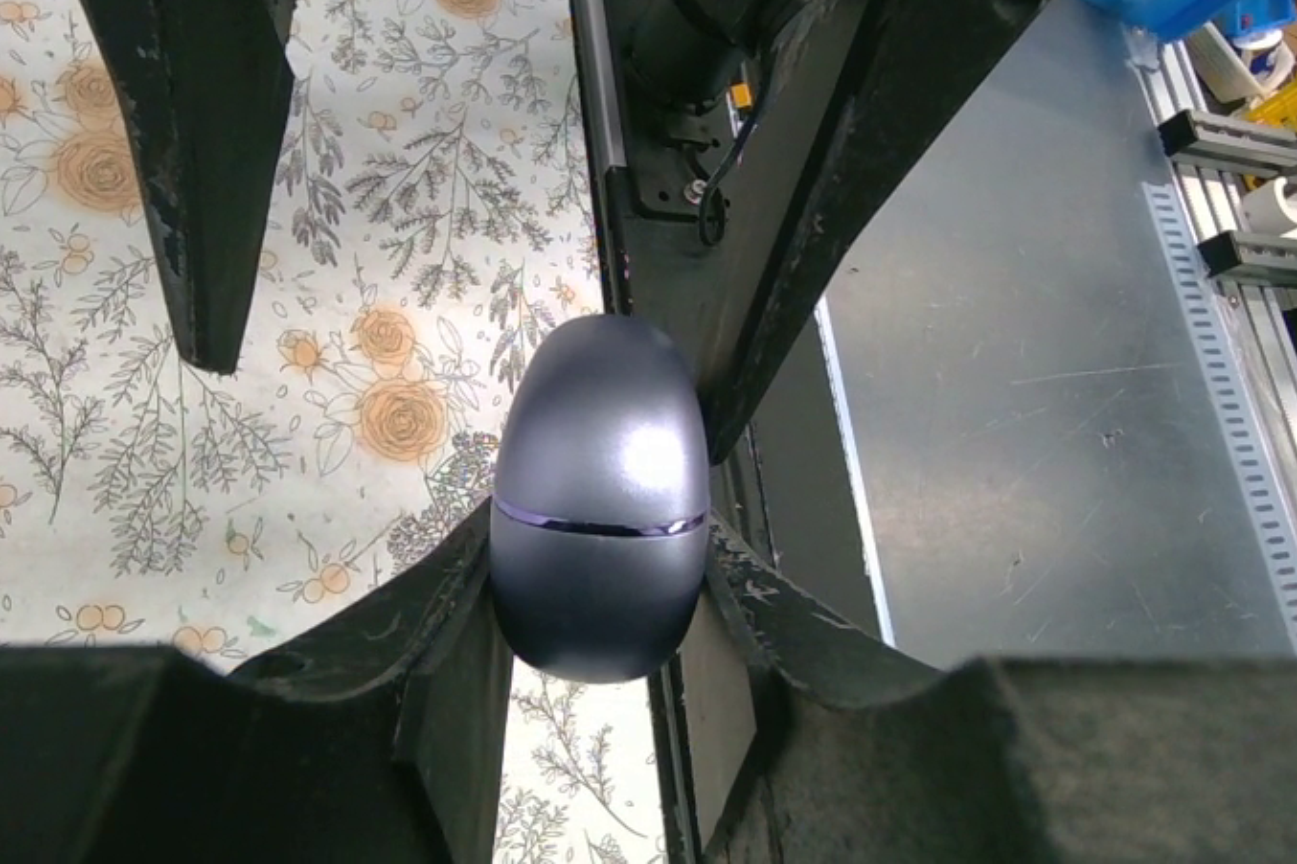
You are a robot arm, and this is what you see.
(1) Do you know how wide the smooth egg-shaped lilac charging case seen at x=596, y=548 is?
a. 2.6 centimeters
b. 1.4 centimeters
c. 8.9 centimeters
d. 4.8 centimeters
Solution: a. 2.6 centimeters
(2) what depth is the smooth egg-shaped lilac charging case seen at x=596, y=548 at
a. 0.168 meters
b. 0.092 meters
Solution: b. 0.092 meters
